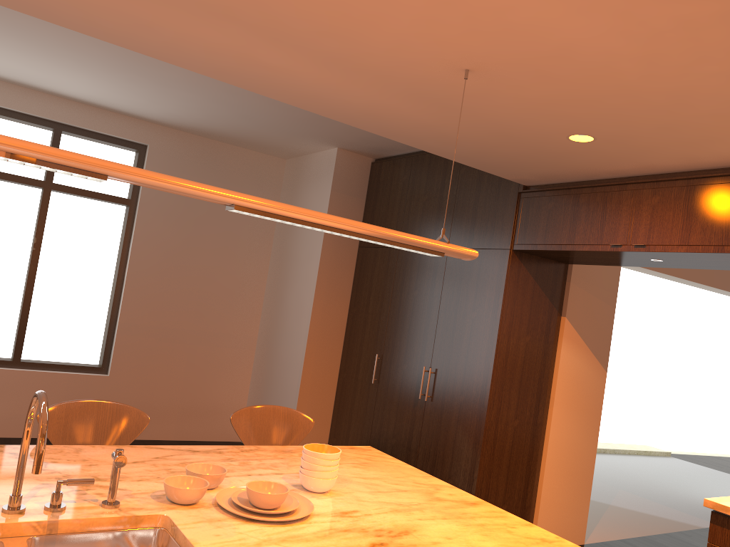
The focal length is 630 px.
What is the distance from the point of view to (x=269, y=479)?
2292 millimetres

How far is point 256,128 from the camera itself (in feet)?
18.4

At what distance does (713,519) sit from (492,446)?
1.56m

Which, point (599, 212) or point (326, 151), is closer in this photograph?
point (599, 212)

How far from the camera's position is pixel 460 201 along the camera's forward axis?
4.92 m

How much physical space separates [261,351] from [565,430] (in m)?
3.12

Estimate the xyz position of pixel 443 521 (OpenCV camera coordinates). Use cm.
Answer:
(26, 83, 212)

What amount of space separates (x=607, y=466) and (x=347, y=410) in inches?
171

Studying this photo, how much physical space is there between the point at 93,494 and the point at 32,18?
3.17m

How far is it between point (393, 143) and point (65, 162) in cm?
394

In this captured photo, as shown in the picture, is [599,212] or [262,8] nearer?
[262,8]

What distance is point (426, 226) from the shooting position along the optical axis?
5215mm

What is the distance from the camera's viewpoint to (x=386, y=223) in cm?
570

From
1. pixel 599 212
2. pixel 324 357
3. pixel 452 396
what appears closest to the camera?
pixel 599 212

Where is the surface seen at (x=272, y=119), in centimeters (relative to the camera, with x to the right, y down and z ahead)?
(-76, -128, 522)

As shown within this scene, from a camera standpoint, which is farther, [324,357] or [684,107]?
[324,357]

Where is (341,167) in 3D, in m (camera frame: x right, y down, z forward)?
(-0.22, -0.99, 5.88)

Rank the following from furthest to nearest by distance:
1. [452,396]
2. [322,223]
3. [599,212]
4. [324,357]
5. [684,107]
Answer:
[324,357] → [452,396] → [599,212] → [684,107] → [322,223]

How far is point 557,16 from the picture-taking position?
2.01 metres

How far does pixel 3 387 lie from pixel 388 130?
4.12 meters

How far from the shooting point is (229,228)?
6.42 meters

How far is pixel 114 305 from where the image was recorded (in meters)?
5.94

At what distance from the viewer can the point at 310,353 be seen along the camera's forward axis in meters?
5.78
